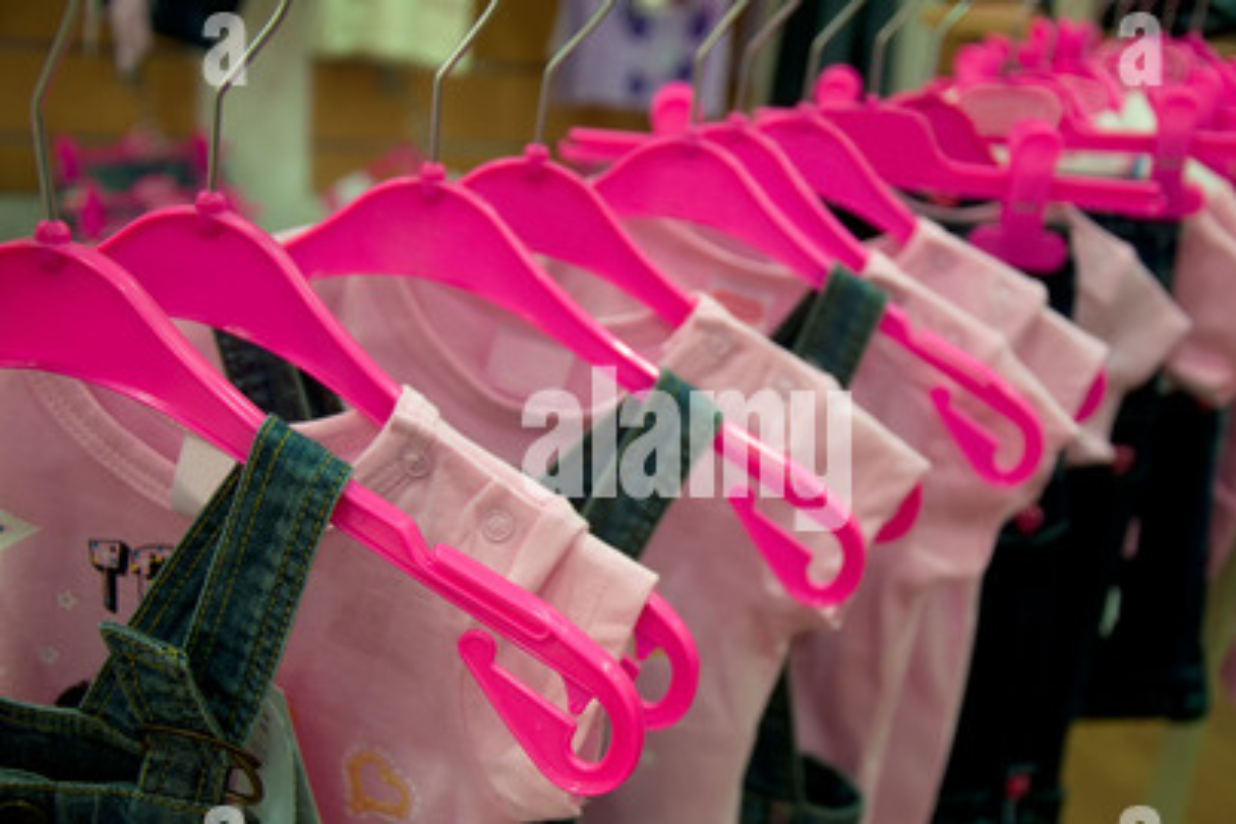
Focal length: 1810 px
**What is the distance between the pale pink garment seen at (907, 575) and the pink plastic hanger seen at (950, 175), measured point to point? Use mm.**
240 mm.

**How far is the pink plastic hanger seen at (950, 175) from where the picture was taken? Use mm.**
1033 mm.

